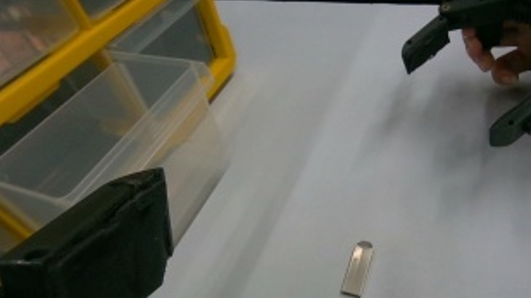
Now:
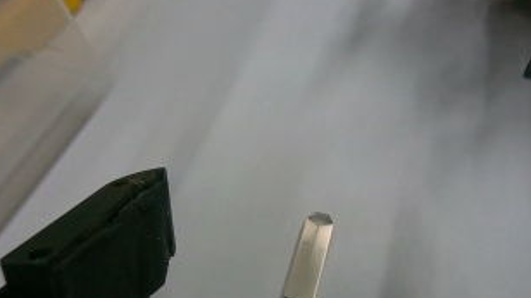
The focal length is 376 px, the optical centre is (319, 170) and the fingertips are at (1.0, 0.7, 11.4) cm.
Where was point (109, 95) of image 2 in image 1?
[227, 170]
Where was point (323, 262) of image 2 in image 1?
[366, 270]
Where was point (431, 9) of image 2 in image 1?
[445, 100]
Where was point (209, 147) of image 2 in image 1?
[291, 202]
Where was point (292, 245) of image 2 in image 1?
[346, 261]
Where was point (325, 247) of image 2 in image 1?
[367, 261]
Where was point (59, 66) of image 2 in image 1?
[195, 152]
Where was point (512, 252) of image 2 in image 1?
[509, 268]
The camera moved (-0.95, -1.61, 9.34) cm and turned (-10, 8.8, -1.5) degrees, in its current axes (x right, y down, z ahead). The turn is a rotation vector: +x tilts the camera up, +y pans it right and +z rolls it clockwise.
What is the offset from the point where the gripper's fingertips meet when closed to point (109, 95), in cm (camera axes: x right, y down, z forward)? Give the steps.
Same point in image 1: (227, 170)
Lens distortion: small
Corrected for the turn = (227, 170) rotated by (10, -8.8, 1.5) degrees = (162, 98)
Disparity in x = 162 - 109 = 53 px
Pixels from centre = 162 - 319 = -157 px
Depth = (focal length · move right - pixels from centre · move ahead) / disparity = (376 · (-0.95) - (-157) · 9.34) / 53 = (-357.2 - (-1466.38)) / 53 = 1109.18 / 53 = 20.9 cm
Right of the camera = (x - centre x) · depth / focal length = (109 - 319) · 20.9 / 376 = -11.7 cm
Down from the camera = (y - centre y) · depth / focal length = (95 - 170) · 20.9 / 376 = -4.2 cm
From the fingertips = (right, down, depth) - fingertips = (-11.7, -4.2, 20.9) - (1.0, 0.7, 11.4) = (-12.7, -4.9, 9.5) cm
Would closing now pinch that exact spot? no
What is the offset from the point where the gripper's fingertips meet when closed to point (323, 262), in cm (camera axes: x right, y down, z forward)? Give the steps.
Same point in image 1: (366, 270)
Lens distortion: small
Corrected for the turn = (366, 270) rotated by (10, -8.8, 1.5) degrees = (306, 202)
Disparity in y = 202 - 262 = -60 px
Pixels from centre = 202 - 170 = 32 px
Depth = (focal length · move down - pixels from centre · move ahead) / disparity = (376 · (-1.61) - 32 · 9.34) / (-60) = (-605.36 - 298.88) / (-60) = -904.24 / (-60) = 15.1 cm
Right of the camera = (x - centre x) · depth / focal length = (323 - 319) · 15.1 / 376 = 0.2 cm
Down from the camera = (y - centre y) · depth / focal length = (262 - 170) · 15.1 / 376 = 3.7 cm
From the fingertips = (right, down, depth) - fingertips = (0.2, 3.7, 15.1) - (1.0, 0.7, 11.4) = (-0.8, 3.0, 3.7) cm
Would closing now pinch that exact spot? no
